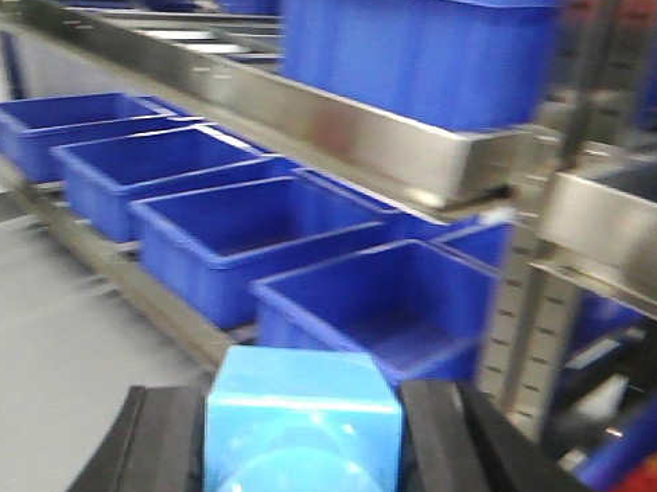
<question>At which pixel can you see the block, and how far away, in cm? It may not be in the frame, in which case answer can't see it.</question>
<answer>304,409, 10.7 cm</answer>
